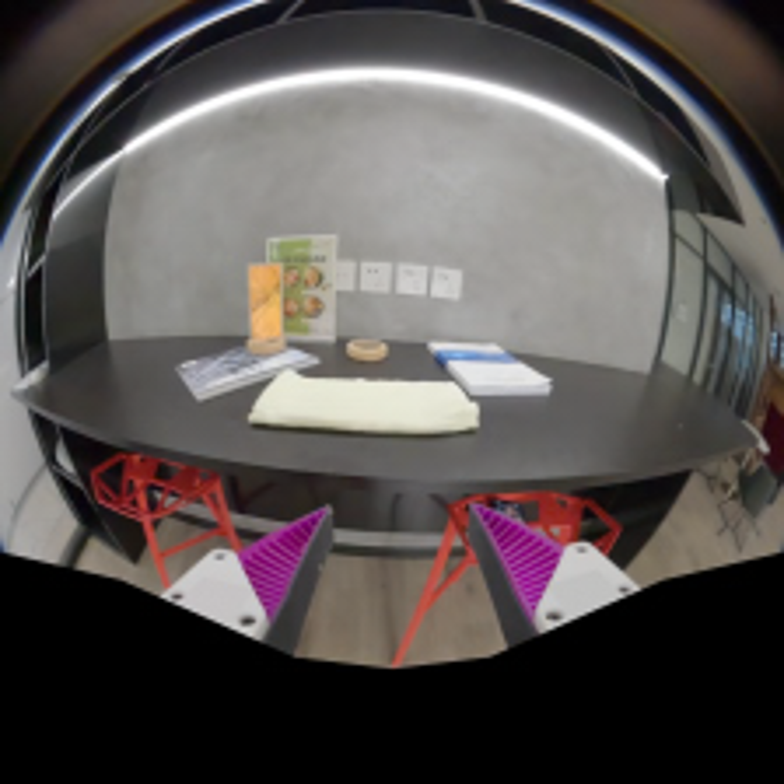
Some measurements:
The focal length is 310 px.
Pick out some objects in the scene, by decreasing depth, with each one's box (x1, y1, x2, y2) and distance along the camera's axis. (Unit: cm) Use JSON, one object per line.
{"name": "white wall socket", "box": [396, 262, 430, 298], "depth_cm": 84.8}
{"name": "white wall socket", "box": [360, 262, 392, 294], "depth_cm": 84.6}
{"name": "white wall socket", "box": [430, 266, 462, 301], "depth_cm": 84.5}
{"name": "white wall socket", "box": [336, 259, 357, 290], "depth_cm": 83.8}
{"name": "round wooden coaster", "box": [346, 340, 388, 360], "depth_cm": 79.0}
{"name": "green white poster", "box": [266, 234, 336, 340], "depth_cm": 77.9}
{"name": "red metal stool", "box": [392, 490, 623, 668], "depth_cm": 77.6}
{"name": "white book stack", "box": [427, 343, 553, 396], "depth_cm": 69.0}
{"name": "orange sign stand", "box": [245, 262, 287, 354], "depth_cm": 67.7}
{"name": "magazine", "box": [175, 346, 318, 402], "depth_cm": 61.7}
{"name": "folded cream towel", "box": [248, 371, 480, 434], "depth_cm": 51.0}

